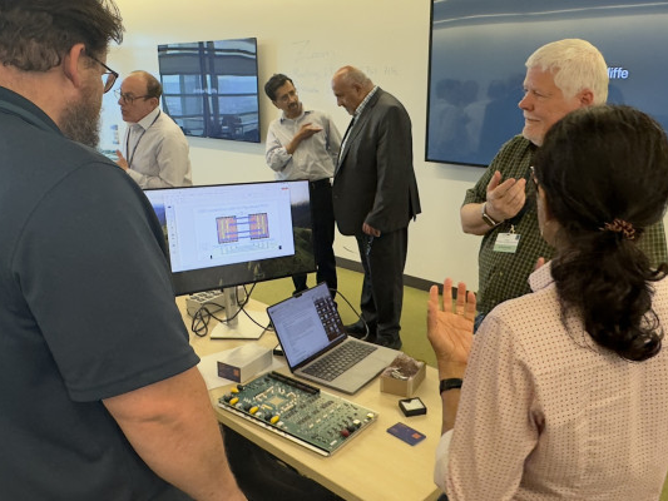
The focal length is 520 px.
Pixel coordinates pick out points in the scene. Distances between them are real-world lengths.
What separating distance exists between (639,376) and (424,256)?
321cm

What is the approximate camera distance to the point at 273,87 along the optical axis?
11.7ft

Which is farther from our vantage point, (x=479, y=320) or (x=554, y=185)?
(x=479, y=320)

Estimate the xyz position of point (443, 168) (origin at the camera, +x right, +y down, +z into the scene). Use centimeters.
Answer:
(78, -59, 373)

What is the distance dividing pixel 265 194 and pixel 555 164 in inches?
38.8

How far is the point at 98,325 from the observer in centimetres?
67

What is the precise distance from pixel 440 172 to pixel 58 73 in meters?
3.22

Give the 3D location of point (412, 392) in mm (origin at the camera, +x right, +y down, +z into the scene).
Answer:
(210, 379, 1385)

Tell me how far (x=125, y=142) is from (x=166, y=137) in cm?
37

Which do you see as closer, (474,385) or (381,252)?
(474,385)

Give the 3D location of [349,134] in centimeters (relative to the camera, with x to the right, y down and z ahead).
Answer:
(9, -69, 310)

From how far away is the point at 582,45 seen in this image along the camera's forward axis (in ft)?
5.07

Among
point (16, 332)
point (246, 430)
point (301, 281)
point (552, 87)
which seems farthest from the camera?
point (301, 281)

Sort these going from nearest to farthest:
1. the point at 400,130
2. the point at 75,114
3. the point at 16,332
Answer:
the point at 16,332 → the point at 75,114 → the point at 400,130

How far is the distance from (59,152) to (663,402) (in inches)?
37.0

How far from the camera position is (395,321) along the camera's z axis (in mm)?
3167

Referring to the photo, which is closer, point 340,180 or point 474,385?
point 474,385

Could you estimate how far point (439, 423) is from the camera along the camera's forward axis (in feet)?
4.18

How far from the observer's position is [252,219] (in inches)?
62.6

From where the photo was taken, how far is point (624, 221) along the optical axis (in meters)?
0.75

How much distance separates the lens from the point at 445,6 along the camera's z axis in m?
3.38

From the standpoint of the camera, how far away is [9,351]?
0.69m

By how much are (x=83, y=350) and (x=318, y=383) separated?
0.83 meters
